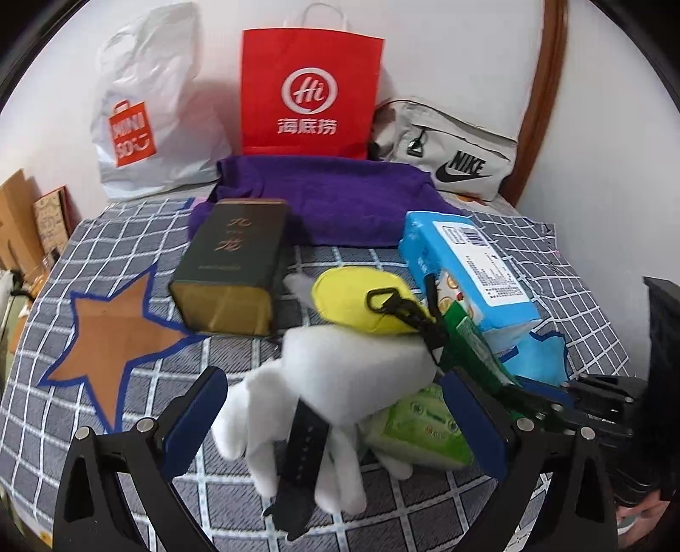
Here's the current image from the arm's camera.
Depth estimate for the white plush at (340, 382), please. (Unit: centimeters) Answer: Maybe 10.7 centimeters.
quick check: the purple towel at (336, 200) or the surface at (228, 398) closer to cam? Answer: The surface at (228, 398) is nearer the lens.
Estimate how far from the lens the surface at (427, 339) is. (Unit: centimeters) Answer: It's roughly 13.2 centimeters from the lens.
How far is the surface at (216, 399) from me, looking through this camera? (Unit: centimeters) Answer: 9.1 centimeters or so.
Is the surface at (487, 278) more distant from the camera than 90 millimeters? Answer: yep
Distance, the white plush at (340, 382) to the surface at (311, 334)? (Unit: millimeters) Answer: My estimate is 29 millimeters.
